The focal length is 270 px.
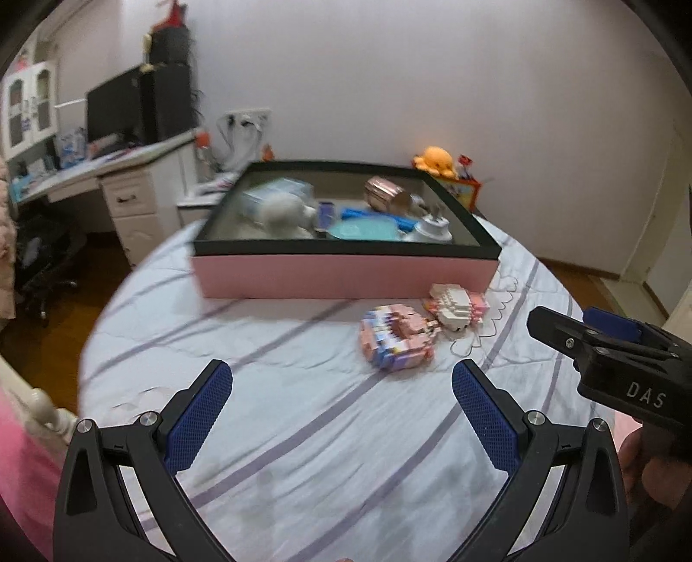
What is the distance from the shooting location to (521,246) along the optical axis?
1.133 ft

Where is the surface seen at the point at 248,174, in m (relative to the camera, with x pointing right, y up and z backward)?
(-0.135, 0.163, -0.358)

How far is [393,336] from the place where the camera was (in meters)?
0.182

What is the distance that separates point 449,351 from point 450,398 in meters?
0.043

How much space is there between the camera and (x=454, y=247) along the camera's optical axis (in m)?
0.212

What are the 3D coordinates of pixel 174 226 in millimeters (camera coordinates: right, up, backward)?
(-739, 260, -1008)

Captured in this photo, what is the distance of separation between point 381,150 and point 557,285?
1178 millimetres

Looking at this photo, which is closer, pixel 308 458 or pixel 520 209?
pixel 308 458

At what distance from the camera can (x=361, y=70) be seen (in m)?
0.957

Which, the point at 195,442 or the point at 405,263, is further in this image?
the point at 405,263

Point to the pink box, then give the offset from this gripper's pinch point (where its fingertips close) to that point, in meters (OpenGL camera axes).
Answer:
(346, 275), offset (0.006, 0.042, -0.089)

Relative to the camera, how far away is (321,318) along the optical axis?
0.216 meters

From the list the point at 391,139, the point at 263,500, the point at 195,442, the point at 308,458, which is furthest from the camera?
the point at 391,139

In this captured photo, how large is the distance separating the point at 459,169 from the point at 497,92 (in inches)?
20.84

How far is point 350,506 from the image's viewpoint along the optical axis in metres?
0.108

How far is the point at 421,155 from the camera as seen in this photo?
123.6 centimetres

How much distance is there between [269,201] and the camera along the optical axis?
0.227 m

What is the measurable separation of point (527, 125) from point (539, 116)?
0.405 feet

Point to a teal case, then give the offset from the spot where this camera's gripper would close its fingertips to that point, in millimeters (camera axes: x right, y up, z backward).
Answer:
(361, 229), offset (21, 88, -126)

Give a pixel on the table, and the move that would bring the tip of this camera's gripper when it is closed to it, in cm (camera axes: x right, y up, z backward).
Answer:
[302,432], offset (-2.2, -5.5, -1.2)
